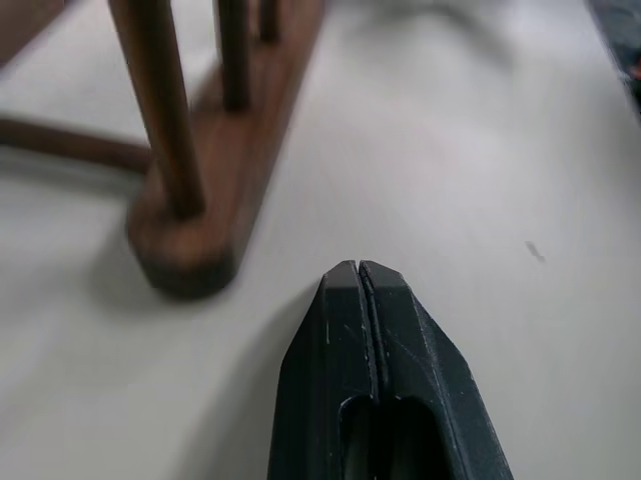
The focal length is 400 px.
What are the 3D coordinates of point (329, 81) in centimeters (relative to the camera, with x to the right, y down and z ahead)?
(0.3, -6.4, 15.7)

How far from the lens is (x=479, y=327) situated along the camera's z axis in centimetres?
10.3

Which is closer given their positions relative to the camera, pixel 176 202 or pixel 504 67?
pixel 176 202

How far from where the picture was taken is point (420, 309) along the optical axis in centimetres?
7.4

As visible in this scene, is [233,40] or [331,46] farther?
[331,46]

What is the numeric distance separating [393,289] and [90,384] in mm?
67

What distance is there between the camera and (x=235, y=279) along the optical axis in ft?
0.323

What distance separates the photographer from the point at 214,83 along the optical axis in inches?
4.50

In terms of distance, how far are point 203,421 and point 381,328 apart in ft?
0.142

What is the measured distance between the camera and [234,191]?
0.095m

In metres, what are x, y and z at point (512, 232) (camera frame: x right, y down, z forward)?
(0.059, -0.003, 0.123)

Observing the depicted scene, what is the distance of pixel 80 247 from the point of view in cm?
9.8

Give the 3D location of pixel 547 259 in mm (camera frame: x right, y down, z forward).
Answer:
(68, 6, 119)

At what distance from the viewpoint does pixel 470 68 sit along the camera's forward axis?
17.9cm

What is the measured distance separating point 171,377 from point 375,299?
4.8 cm

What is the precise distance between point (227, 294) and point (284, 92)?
0.222 ft

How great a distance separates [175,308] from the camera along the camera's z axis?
3.68 inches

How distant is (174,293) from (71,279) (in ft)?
0.086

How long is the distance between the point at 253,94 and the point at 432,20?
0.429ft

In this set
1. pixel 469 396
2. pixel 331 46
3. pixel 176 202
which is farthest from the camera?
pixel 331 46

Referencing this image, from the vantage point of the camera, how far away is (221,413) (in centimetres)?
8.2

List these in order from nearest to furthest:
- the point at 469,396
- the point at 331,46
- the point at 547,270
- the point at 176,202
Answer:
the point at 469,396, the point at 176,202, the point at 547,270, the point at 331,46

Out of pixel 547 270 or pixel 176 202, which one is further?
pixel 547 270
